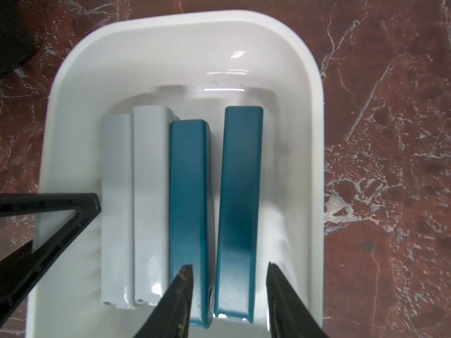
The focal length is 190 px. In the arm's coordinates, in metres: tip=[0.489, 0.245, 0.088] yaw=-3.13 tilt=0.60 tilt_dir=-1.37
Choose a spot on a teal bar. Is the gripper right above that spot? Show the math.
Teal bar: at (243, 126)
Spot straight below the gripper: (236, 254)
Offset right in the image ≈ 0.006 m
Offset up in the image ≈ 0.081 m
Image right, in the arm's axes = (cos(yaw), sin(yaw)) = (cos(-3.13), sin(-3.13)) = (-1.000, -0.012)
Image up, in the arm's axes = (-sin(yaw), cos(yaw)) = (0.012, -1.000)
Move = offset right * image right + offset up * image up = 0.006 * (-1.000, -0.012) + 0.081 * (0.012, -1.000) = (-0.005, -0.081) m
New position = tip + move = (0.489, 0.245) + (-0.005, -0.081) = (0.484, 0.164) m
Distance to move = sqrt((-0.005)^2 + (-0.081)^2) = 0.081 m
Lined up (within 0.02 m)? 0.081 >= 0.02, so no
